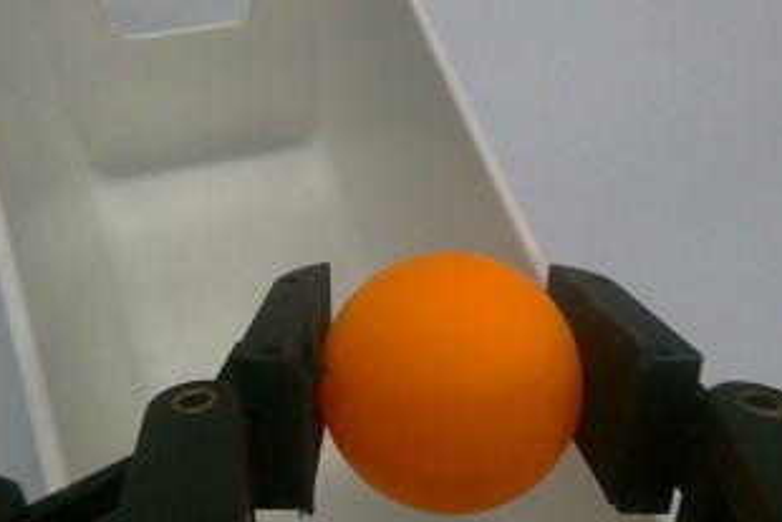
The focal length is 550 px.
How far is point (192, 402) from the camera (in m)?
0.073
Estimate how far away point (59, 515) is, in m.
0.064
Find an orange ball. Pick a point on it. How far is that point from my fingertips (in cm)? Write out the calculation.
Where the fingertips would meet: pixel (433, 333), depth ~ 11.2 cm
Orange ball: pixel (452, 387), depth ~ 7.9 cm
Ahead = object depth - fingertip depth = 7.9 - 11.2 = -3.3 cm
Right of the fingertips ~ 0.0 cm
Down from the fingertips ~ 0.6 cm
Straight-line distance = sqrt(ahead**2 + right**2 + down**2) = sqrt((-3.3)**2 + 0.0**2 + 0.6**2) = 3.4 cm
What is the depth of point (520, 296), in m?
0.088
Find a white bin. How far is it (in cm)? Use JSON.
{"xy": [203, 157], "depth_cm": 20.5}
